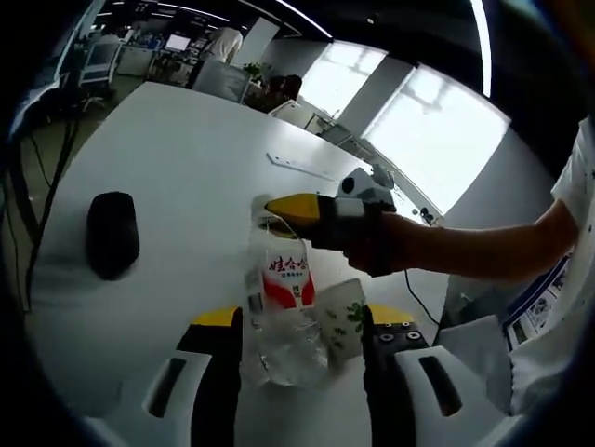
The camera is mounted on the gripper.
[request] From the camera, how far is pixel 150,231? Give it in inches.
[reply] The range from the camera to pixel 150,231 is 6.7 inches.
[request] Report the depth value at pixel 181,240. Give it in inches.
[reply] The depth of pixel 181,240 is 7.5 inches.
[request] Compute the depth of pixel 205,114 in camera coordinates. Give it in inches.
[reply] Relative to the camera, pixel 205,114 sits at a depth of 19.7 inches.
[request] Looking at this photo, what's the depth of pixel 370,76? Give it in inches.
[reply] The depth of pixel 370,76 is 101.9 inches.
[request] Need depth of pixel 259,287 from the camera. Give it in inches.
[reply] The camera's distance to pixel 259,287 comes out to 5.5 inches.
